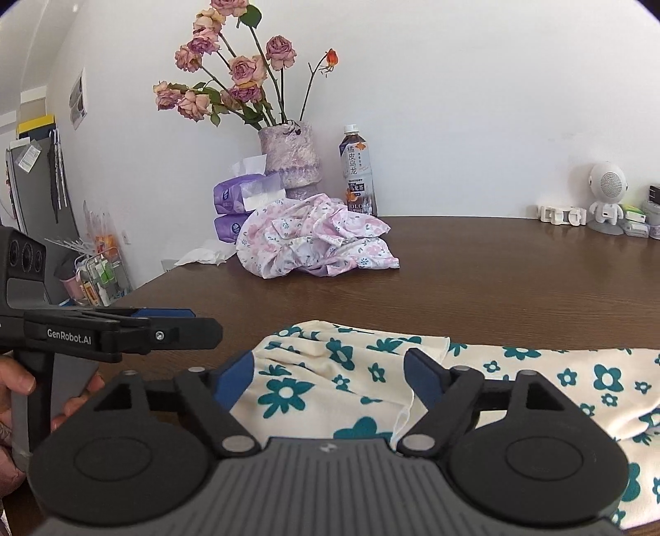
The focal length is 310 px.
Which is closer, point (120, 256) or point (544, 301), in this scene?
point (544, 301)

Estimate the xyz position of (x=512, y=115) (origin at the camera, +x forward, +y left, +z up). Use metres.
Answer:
(0.466, -0.361, 0.322)

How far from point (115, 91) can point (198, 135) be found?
2.625ft

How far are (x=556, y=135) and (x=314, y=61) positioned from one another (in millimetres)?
563

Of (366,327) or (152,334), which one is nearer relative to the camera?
(152,334)

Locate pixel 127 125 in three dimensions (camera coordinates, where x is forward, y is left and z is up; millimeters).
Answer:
(1087, 953, 725)

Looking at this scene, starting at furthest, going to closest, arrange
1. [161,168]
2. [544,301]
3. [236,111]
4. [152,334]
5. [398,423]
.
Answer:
1. [161,168]
2. [236,111]
3. [544,301]
4. [152,334]
5. [398,423]

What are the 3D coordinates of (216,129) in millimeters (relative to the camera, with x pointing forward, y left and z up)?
(844, 355, 470)

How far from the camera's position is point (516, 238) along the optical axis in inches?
17.40

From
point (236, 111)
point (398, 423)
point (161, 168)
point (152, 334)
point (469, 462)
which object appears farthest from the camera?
point (161, 168)

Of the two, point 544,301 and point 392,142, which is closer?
point 544,301

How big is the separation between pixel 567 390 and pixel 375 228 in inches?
14.24

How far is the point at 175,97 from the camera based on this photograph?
580 mm

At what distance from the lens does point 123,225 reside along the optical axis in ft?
4.644

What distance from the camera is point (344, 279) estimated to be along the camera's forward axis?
40.1 cm

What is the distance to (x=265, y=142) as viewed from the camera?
62.9 cm

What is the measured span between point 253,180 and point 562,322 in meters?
0.529

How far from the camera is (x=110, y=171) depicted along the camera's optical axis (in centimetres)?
130.7

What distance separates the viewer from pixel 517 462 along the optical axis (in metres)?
0.041

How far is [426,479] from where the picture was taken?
4.2 centimetres

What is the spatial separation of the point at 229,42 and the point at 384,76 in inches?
18.45

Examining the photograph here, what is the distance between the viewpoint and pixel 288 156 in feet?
2.061

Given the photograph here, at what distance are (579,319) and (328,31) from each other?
74.0 cm
